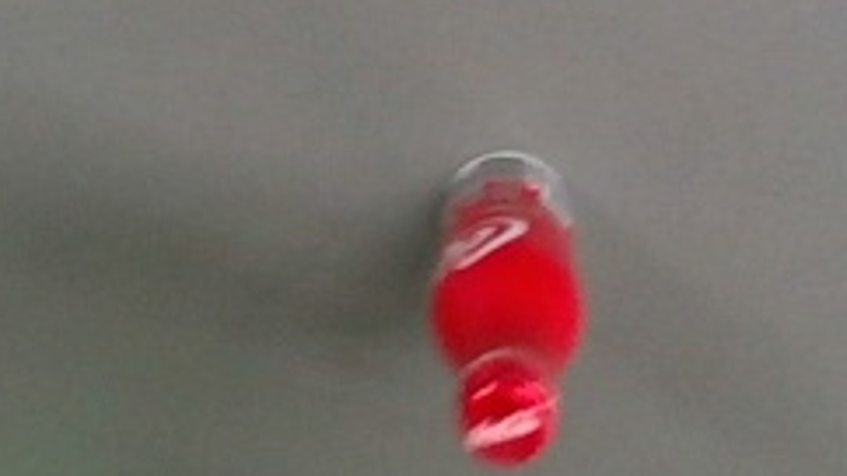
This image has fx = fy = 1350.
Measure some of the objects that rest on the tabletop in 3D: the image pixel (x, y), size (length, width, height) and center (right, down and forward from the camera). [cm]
1. red soda bottle: [505, 288], [5.3, 4.9, 15.4], [2.7, 1.6, 48.7] cm

